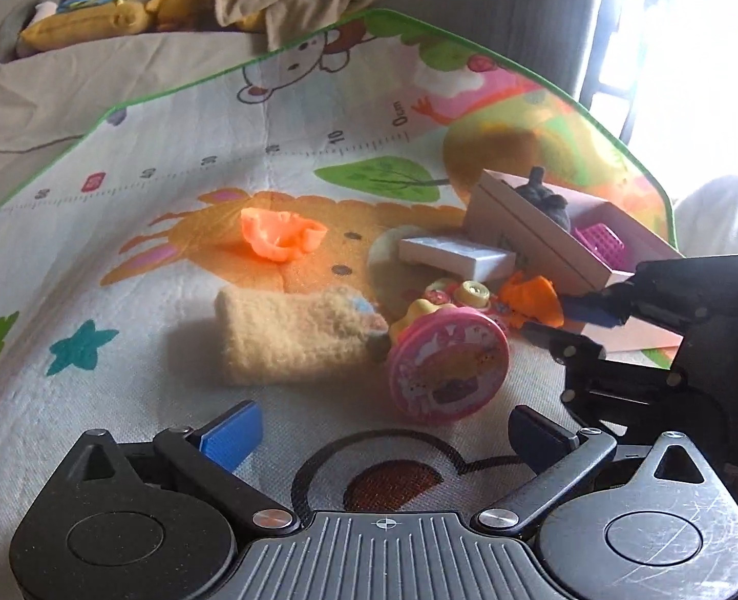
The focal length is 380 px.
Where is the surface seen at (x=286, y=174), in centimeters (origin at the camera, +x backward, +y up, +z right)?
(-41.2, 14.1, -9.4)

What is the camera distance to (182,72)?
76.1cm

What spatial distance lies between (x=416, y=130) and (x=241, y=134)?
27.8 centimetres

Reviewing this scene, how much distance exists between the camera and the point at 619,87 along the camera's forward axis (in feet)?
6.807

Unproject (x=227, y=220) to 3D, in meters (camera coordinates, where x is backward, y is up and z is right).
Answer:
(-0.288, 0.064, -0.113)

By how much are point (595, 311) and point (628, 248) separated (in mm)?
237

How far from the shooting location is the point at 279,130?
1.843 ft

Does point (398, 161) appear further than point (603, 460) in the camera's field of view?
Yes

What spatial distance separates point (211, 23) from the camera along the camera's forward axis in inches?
29.33

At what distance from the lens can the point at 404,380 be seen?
0.154 meters

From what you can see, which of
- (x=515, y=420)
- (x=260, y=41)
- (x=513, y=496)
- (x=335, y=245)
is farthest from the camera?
(x=260, y=41)

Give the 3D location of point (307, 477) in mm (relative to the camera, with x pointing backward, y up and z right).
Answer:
(-133, -67, -24)

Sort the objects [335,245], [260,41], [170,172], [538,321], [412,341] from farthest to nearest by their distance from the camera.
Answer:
[260,41] → [170,172] → [335,245] → [538,321] → [412,341]

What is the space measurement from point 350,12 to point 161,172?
626mm

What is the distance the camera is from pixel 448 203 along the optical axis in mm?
447

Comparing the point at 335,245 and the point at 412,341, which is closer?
the point at 412,341

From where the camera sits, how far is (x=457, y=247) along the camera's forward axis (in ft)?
0.851

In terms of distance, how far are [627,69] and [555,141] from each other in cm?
268.1

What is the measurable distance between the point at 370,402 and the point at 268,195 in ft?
0.805

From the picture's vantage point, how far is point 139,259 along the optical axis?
0.235 meters

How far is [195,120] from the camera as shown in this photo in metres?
0.568

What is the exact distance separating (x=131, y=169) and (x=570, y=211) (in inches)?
24.57
